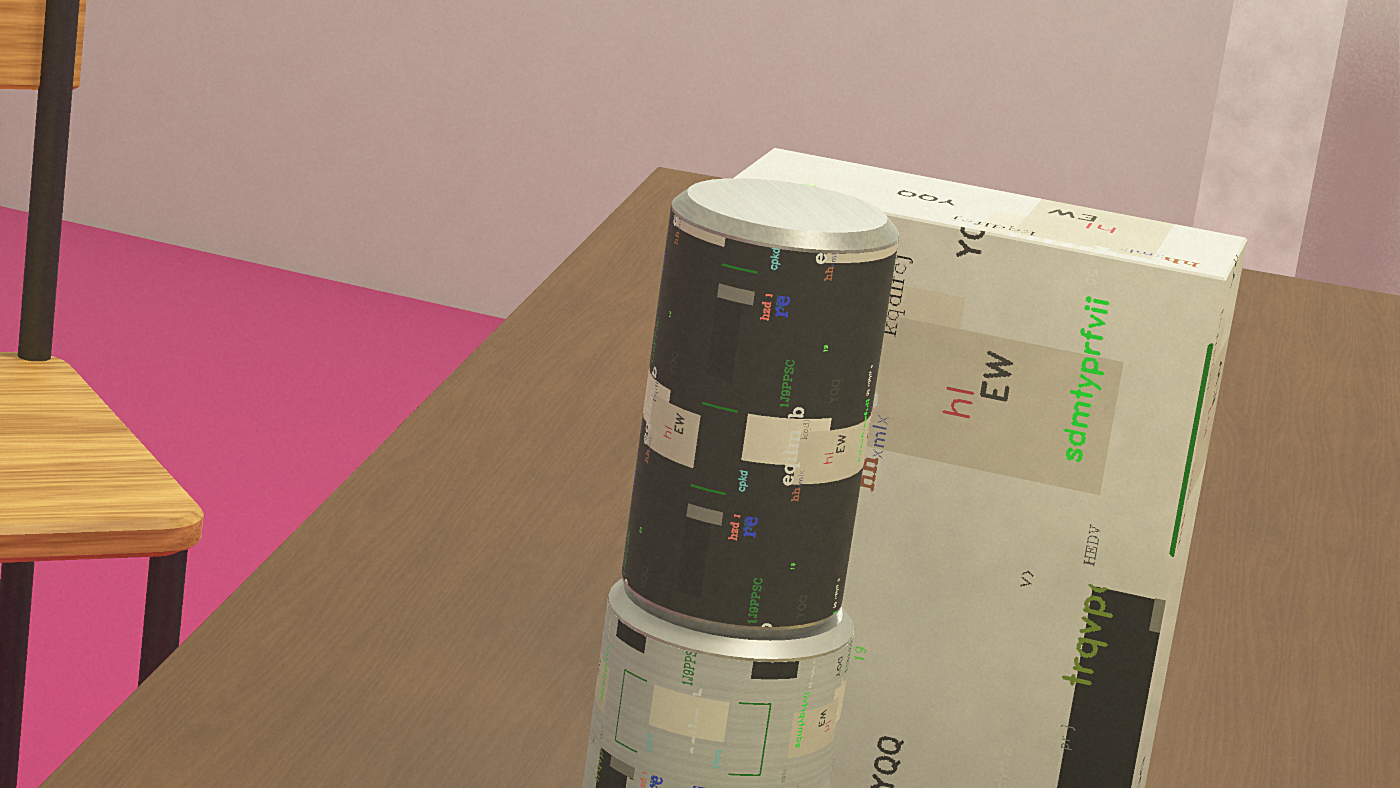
how far away is the spot at (857, 599) from the camera in this shot 1.102 m
What is the depth value of the can @ (758, 405)? 0.935 m
Along the viewing direction, how far away is the box @ (1023, 482)? 1.077 m
How much distance separates the camera from the spot at (270, 458)? 4.065 m
Which is closest to the camera between the spot at (940, 699) and the spot at (240, 245)? the spot at (940, 699)
How far from the camera would you say the spot at (124, 411) is? 4.163 m
I'd like the distance from the camera to the spot at (1143, 445). 1.063 m
What's the distance from my viewpoint to the spot at (929, 557)? 1.092 m
